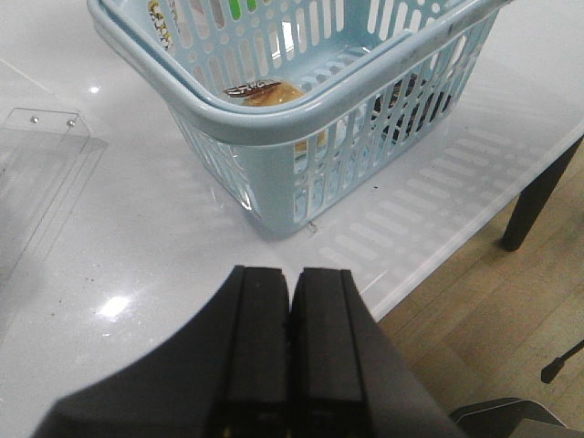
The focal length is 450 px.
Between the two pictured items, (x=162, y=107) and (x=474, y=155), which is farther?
(x=162, y=107)

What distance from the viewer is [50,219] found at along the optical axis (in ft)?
1.46

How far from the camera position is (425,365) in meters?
1.09

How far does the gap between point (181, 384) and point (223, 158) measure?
0.30m

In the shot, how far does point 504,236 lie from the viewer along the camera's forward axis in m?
1.23

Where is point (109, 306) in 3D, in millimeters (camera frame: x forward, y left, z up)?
(388, 158, -92)

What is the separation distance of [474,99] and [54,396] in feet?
1.62

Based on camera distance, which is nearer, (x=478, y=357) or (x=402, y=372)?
(x=402, y=372)

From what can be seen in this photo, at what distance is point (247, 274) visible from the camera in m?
0.11

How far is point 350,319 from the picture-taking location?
3.62 inches

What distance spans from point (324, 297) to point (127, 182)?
1.338 ft

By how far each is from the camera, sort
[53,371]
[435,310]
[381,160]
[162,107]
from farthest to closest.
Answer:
[435,310] → [162,107] → [381,160] → [53,371]

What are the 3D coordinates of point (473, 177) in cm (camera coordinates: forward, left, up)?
(44.3, -17.8, 2.1)

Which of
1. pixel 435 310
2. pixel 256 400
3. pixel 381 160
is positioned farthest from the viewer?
pixel 435 310

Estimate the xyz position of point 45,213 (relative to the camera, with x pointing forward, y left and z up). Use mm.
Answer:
(450, 247, -14)

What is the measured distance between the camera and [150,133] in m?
0.50

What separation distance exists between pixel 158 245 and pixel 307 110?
0.768 ft

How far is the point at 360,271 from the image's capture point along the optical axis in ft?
1.29

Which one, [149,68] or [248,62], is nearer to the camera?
[149,68]

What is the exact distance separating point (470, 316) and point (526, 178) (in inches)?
32.09

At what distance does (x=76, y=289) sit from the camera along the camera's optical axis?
0.40 metres

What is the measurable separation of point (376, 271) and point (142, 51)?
0.832 feet

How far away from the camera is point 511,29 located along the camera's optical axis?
562 mm
